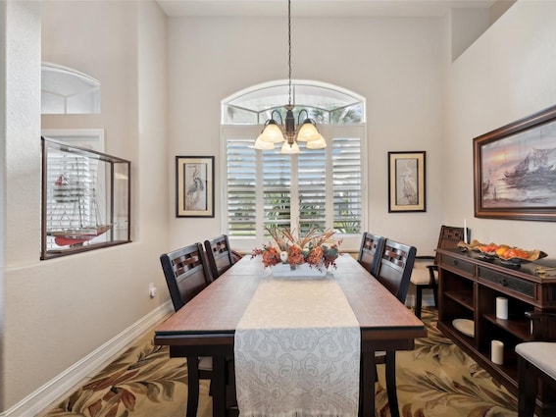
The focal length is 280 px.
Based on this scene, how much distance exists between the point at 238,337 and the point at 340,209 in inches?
105

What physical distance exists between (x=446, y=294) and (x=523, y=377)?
3.85 feet

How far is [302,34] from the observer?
11.5 ft

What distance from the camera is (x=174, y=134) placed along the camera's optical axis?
360 cm

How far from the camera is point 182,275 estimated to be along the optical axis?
5.32 feet

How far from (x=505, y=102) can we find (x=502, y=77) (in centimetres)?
25

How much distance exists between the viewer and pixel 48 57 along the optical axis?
301 centimetres

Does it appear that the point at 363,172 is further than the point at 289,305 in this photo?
Yes

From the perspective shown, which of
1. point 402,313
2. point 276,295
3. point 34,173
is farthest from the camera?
point 34,173

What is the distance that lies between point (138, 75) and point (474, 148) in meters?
3.57

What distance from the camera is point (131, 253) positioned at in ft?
9.06

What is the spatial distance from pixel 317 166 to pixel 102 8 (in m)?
2.82

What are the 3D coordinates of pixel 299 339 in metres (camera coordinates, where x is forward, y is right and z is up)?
(1.11, 0.09, -0.53)

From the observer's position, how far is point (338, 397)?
1.12 m

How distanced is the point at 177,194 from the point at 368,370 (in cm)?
305

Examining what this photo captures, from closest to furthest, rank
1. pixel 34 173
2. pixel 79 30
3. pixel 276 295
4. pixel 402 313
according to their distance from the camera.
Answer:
1. pixel 402 313
2. pixel 276 295
3. pixel 34 173
4. pixel 79 30

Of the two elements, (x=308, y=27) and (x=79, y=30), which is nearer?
(x=79, y=30)

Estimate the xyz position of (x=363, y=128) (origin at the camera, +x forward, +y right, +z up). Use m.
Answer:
(3.50, 1.10, 1.03)

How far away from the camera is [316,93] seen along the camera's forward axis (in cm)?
371

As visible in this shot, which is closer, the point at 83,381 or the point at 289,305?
the point at 289,305

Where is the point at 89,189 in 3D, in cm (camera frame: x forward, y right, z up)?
(242, -160, 16)

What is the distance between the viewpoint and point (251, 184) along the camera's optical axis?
3.59 m

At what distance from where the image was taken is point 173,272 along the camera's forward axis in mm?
1506
